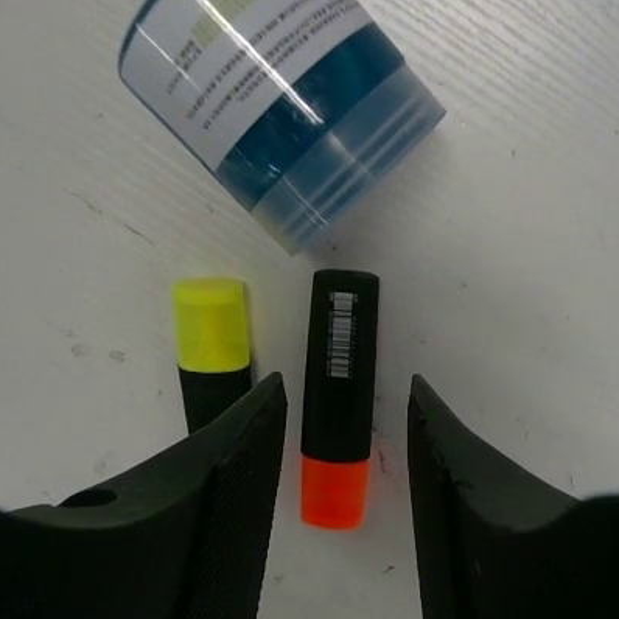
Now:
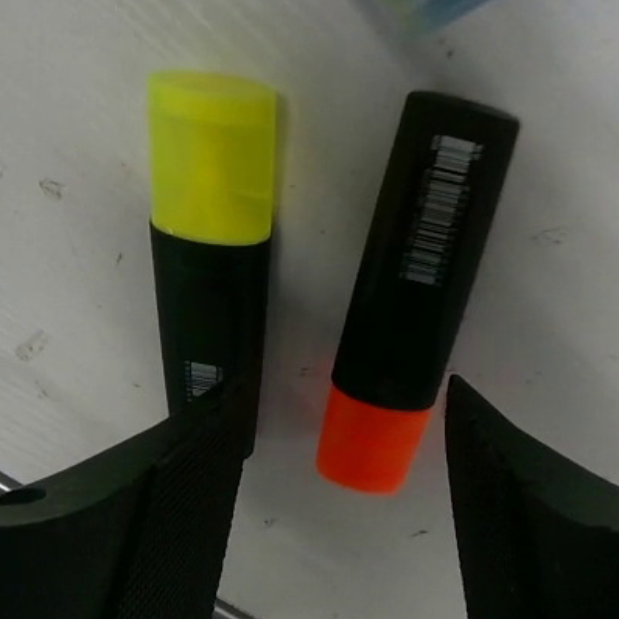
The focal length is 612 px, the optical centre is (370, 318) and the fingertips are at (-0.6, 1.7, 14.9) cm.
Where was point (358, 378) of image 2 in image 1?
[317, 446]
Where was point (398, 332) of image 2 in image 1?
[334, 410]
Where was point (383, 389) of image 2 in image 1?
[334, 450]
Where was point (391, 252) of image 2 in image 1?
[320, 362]
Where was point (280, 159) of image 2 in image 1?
[249, 319]
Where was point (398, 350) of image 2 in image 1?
[337, 421]
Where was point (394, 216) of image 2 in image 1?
[318, 341]
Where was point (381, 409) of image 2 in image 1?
[336, 464]
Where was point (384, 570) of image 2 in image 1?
[370, 606]
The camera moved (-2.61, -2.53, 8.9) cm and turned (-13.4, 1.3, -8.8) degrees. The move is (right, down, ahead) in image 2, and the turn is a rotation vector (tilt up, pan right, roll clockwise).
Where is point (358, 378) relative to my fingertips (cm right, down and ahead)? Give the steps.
In image 1: (317, 446)
Lens distortion: small
Corrected for the turn = (317, 446) rotated by (13.4, -1.3, 8.8) degrees = (296, 291)
Shift in y = 291 - 378 = -87 px
Pixels from centre = 291 - 318 = -27 px
Depth = (focal length · move down - pixels from centre · move ahead) / shift = (612 · (-2.53) - (-27) · 8.9) / (-87) = (-1548.36 - (-240.3)) / (-87) = -1308.06 / (-87) = 15.0 cm
Right of the camera = (x - centre x) · depth / focal length = (358 - 370) · 15.0 / 612 = -0.3 cm
Down from the camera = (y - centre y) · depth / focal length = (378 - 318) · 15.0 / 612 = 1.5 cm
From the fingertips = (right, down, depth) - fingertips = (-0.3, 1.5, 15.0) - (-0.6, 1.7, 14.9) = (0.3, -0.2, 0.1) cm
Would closing now pinch that exact spot? yes
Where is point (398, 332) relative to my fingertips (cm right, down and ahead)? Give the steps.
In image 1: (334, 410)
Lens distortion: small
Corrected for the turn = (334, 410) rotated by (13.4, -1.3, 8.8) degrees = (318, 259)
Shift in x = 318 - 398 = -80 px
Pixels from centre = 318 - 370 = -52 px
Depth = (focal length · move right - pixels from centre · move ahead) / shift = (612 · (-2.61) - (-52) · 8.9) / (-80) = (-1597.32 - (-462.8)) / (-80) = -1134.52 / (-80) = 14.2 cm
Right of the camera = (x - centre x) · depth / focal length = (398 - 370) · 14.2 / 612 = 0.6 cm
Down from the camera = (y - centre y) · depth / focal length = (332 - 318) · 14.2 / 612 = 0.3 cm
From the fingertips = (right, down, depth) - fingertips = (0.6, 0.3, 14.2) - (-0.6, 1.7, 14.9) = (1.2, -1.4, -0.7) cm
Would closing now pinch that exact spot? maybe
